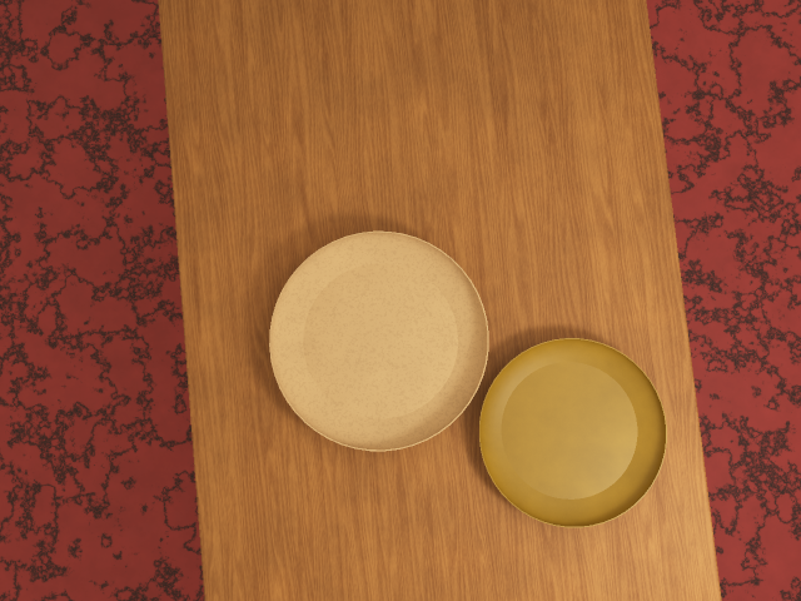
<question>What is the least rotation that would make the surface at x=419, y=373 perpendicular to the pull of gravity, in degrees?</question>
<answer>around 0°</answer>
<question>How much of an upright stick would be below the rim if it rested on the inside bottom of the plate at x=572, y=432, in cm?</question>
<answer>around 2.1 centimeters</answer>
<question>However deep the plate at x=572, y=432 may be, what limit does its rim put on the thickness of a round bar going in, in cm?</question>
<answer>around 19.8 centimeters</answer>
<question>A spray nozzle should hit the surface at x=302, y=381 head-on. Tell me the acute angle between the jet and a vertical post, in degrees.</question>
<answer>around 23°</answer>
